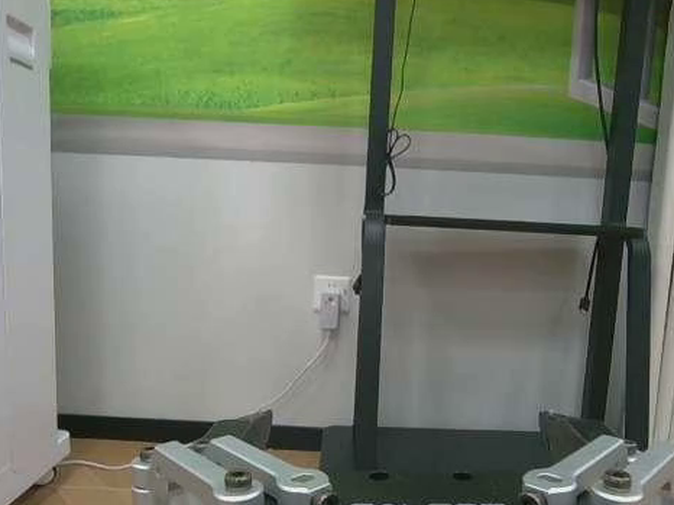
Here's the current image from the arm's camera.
Q1. how about point (530, 125), is it farther than 0.57 meters from the camera
True or false?
A1. True

Q2. Camera-to-point (433, 401) range?
A2. 1.34 meters

Q3. Checking: how far is point (349, 316) from my camera right now?
A3. 1.33 meters

Q4. Point (433, 401) and point (349, 316): distance?
A4. 0.29 meters

Q5. depth of point (391, 317)
A5. 1.33 meters

Q6. please estimate depth for point (606, 110)
A6. 1.26 meters

